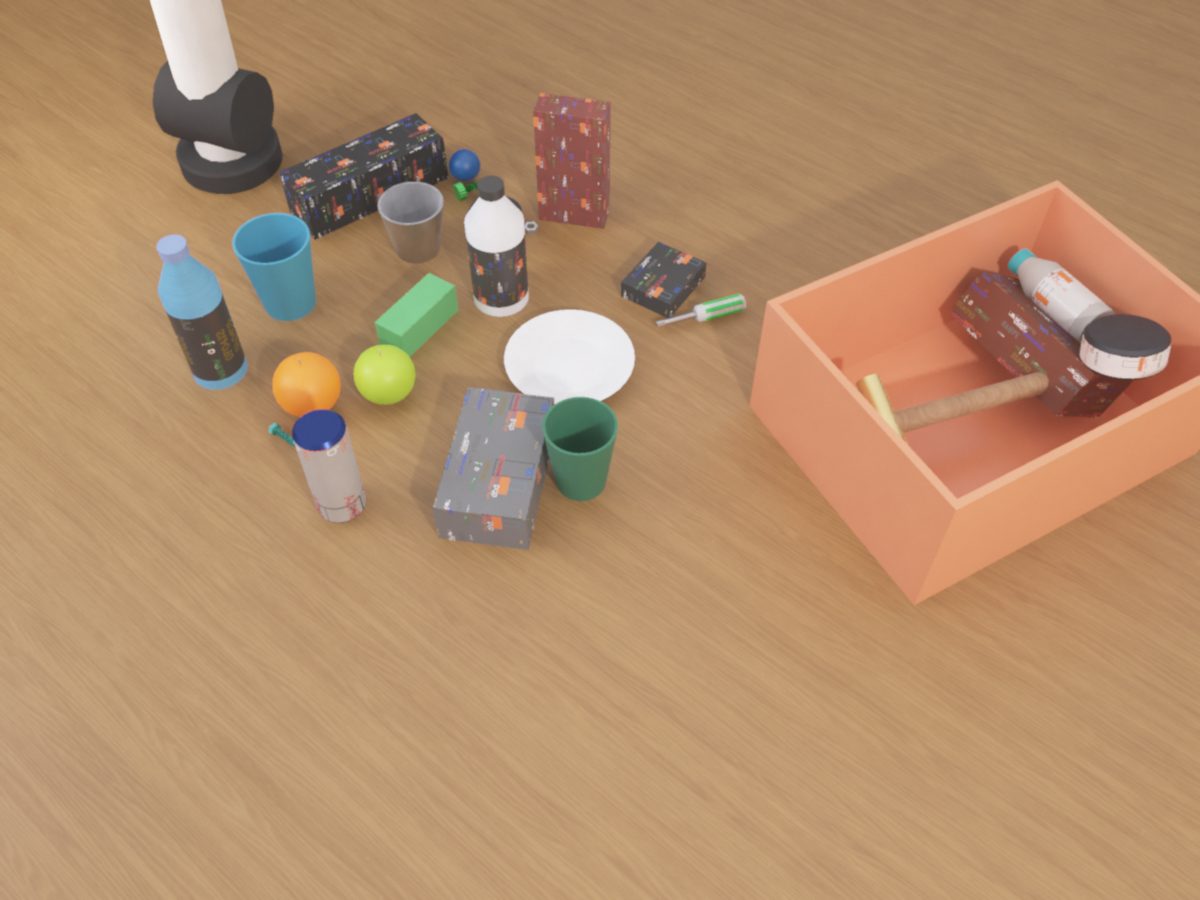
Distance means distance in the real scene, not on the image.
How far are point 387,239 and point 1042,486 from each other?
33.98 inches

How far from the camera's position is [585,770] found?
104.7 cm

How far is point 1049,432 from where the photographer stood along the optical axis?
1287 mm

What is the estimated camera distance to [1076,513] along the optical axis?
3.965 feet

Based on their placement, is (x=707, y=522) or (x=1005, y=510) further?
(x=707, y=522)

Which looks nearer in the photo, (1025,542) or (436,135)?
(1025,542)

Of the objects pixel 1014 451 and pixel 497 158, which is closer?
pixel 1014 451

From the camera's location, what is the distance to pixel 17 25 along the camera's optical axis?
5.854 feet

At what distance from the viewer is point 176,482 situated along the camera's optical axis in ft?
4.087

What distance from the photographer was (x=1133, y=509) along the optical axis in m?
1.226

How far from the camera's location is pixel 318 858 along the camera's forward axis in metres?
0.998

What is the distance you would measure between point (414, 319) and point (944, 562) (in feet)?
2.147

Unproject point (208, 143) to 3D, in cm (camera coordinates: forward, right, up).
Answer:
(150.1, -51.7, 40.5)

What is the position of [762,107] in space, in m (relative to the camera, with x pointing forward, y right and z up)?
(1.659, 0.237, 0.500)

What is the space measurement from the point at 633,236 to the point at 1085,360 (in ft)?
1.908

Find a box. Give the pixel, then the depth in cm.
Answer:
[663,279], 140.2 cm

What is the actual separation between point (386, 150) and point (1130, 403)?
3.186 ft

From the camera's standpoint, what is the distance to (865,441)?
1112mm
